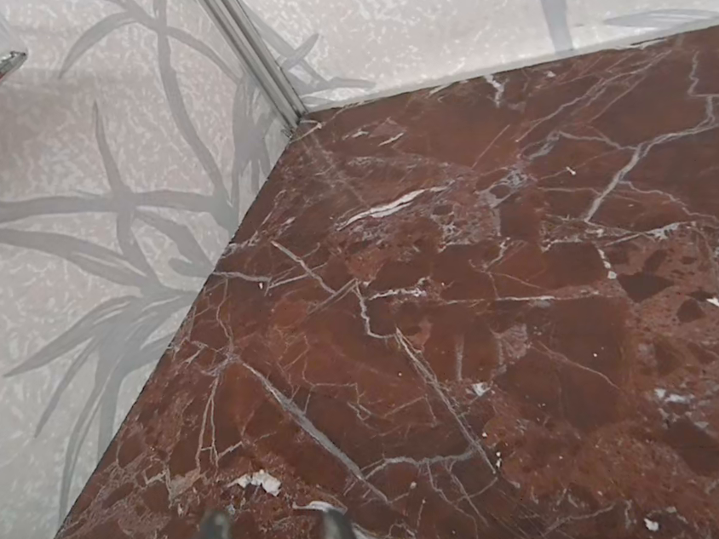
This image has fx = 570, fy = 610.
farther from camera (the surface at (x=249, y=155) vs the surface at (x=612, y=14)): surface at (x=249, y=155)
measured distance the surface at (x=612, y=14) to the surface at (x=14, y=507) (centimeters): 78.2
the surface at (x=249, y=155) / the surface at (x=224, y=19) distance (centimeters): 18.4
farther-by the surface at (x=14, y=507) vs the surface at (x=565, y=478) (centimeters): 20.0
range to the surface at (x=196, y=110) (centimeters): 74.4
farther item, the surface at (x=373, y=429) vs the surface at (x=224, y=19): surface at (x=224, y=19)
